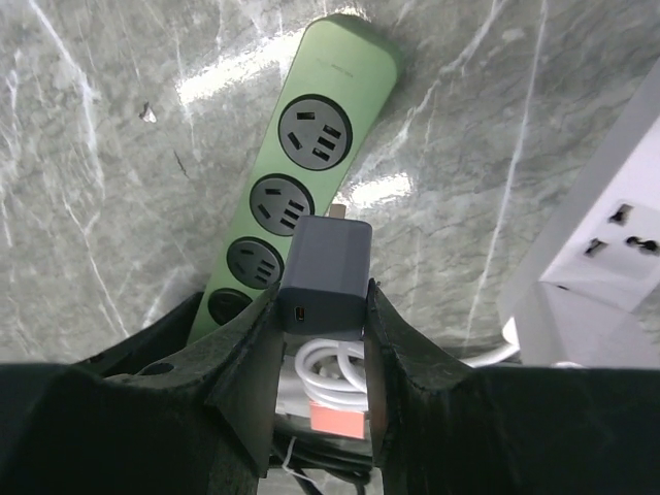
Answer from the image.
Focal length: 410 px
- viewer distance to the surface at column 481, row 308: 258 millimeters.
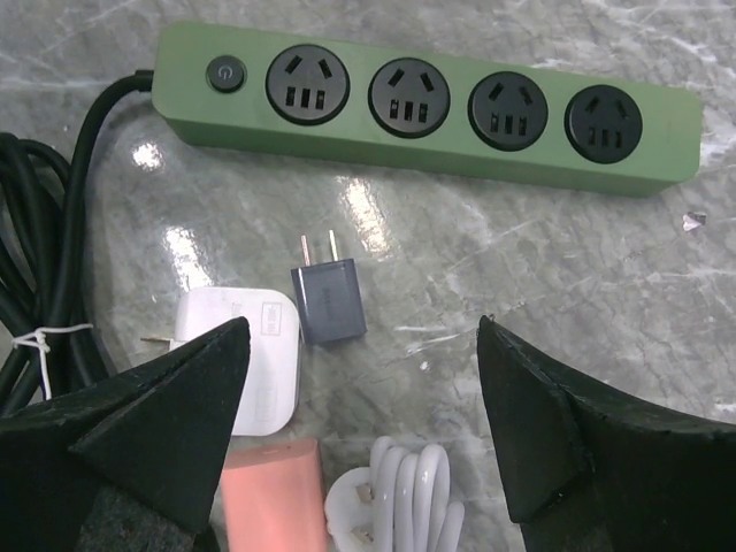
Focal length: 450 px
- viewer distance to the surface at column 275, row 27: 228 millimeters.
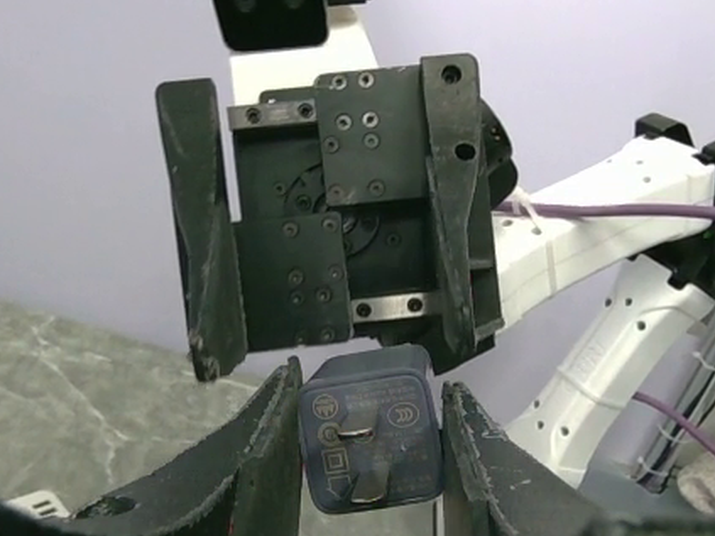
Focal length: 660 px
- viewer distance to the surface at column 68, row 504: 561 millimeters.
